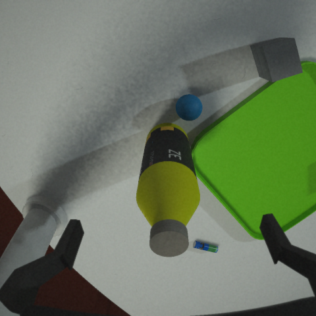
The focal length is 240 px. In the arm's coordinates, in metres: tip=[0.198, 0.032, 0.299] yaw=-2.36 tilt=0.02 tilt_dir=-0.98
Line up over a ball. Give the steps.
Ball: at (189, 107)
Spot straight below the gripper: (168, 114)
Offset right in the picture ~ 0.026 m
Offset up in the picture ~ 0.018 m
Picture right, in the arm's axes = (cos(yaw), sin(yaw)) = (cos(-2.36), sin(-2.36)) = (-0.710, -0.704)
Picture up, in the arm's axes = (-sin(yaw), cos(yaw)) = (0.704, -0.710)
Move = offset right * picture right + offset up * picture up = 0.026 * (-0.710, -0.704) + 0.018 * (0.704, -0.710) = (-0.006, -0.031) m
Target = tip + move = (0.198, 0.032) + (-0.006, -0.031) = (0.192, 0.001) m
Length of the move = sqrt((-0.006)**2 + (-0.031)**2) = 0.032 m
Lined up before the move (within 0.02 m)? 0.032 >= 0.02, so no
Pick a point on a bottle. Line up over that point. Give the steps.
Bottle: at (168, 189)
Spot straight below the gripper: (168, 114)
Offset right in the picture ~ -0.002 m
Offset up in the picture ~ -0.021 m
Picture right, in the arm's axes = (cos(yaw), sin(yaw)) = (cos(-2.36), sin(-2.36)) = (-0.710, -0.704)
Picture up, in the arm's axes = (-sin(yaw), cos(yaw)) = (0.704, -0.710)
Move = offset right * picture right + offset up * picture up = -0.002 * (-0.710, -0.704) + (-0.021) * (0.704, -0.710) = (-0.013, 0.016) m
Target = tip + move = (0.198, 0.032) + (-0.013, 0.016) = (0.185, 0.048) m
Length of the move = sqrt((-0.013)**2 + 0.016**2) = 0.021 m
Lined up before the move (within 0.02 m)? 0.021 >= 0.02, so no
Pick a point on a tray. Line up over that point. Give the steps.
Tray: at (279, 151)
Spot straight below the gripper: (168, 114)
Offset right in the picture ~ 0.176 m
Offset up in the picture ~ -0.060 m
Picture right, in the arm's axes = (cos(yaw), sin(yaw)) = (cos(-2.36), sin(-2.36)) = (-0.710, -0.704)
Picture up, in the arm's axes = (-sin(yaw), cos(yaw)) = (0.704, -0.710)
Move = offset right * picture right + offset up * picture up = 0.176 * (-0.710, -0.704) + (-0.060) * (0.704, -0.710) = (-0.167, -0.081) m
Target = tip + move = (0.198, 0.032) + (-0.167, -0.081) = (0.031, -0.049) m
Length of the move = sqrt((-0.167)**2 + (-0.081)**2) = 0.186 m
Lined up before the move (within 0.02 m)? 0.186 >= 0.02, so no
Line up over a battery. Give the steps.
Battery: at (205, 247)
Spot straight below the gripper: (168, 114)
Offset right in the picture ~ 0.065 m
Offset up in the picture ~ -0.256 m
Picture right, in the arm's axes = (cos(yaw), sin(yaw)) = (cos(-2.36), sin(-2.36)) = (-0.710, -0.704)
Picture up, in the arm's axes = (-sin(yaw), cos(yaw)) = (0.704, -0.710)
Move = offset right * picture right + offset up * picture up = 0.065 * (-0.710, -0.704) + (-0.256) * (0.704, -0.710) = (-0.226, 0.136) m
Target = tip + move = (0.198, 0.032) + (-0.226, 0.136) = (-0.028, 0.168) m
Length of the move = sqrt((-0.226)**2 + 0.136**2) = 0.264 m
Lined up before the move (within 0.02 m)? 0.264 >= 0.02, so no
